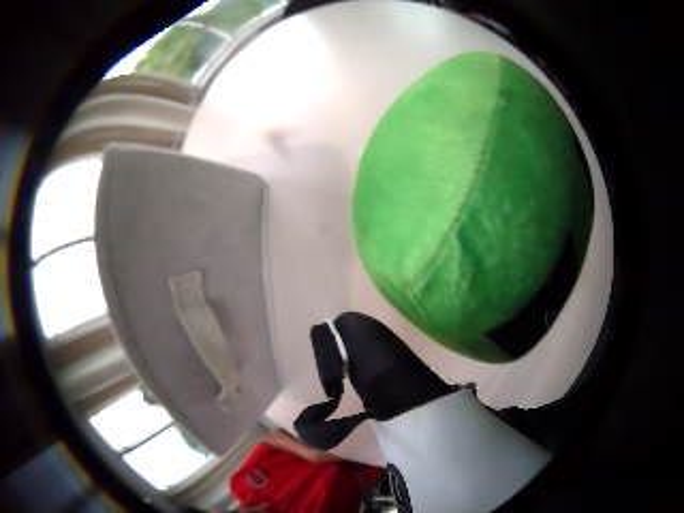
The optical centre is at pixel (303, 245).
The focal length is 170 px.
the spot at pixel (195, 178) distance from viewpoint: 11.6cm
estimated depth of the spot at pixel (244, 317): 16.6cm
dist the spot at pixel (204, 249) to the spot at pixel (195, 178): 6.0cm
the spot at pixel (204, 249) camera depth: 12.7cm
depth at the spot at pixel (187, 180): 10.9cm
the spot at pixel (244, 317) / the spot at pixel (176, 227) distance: 11.5cm
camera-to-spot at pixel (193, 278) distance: 11.6cm
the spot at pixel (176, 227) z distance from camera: 10.4cm
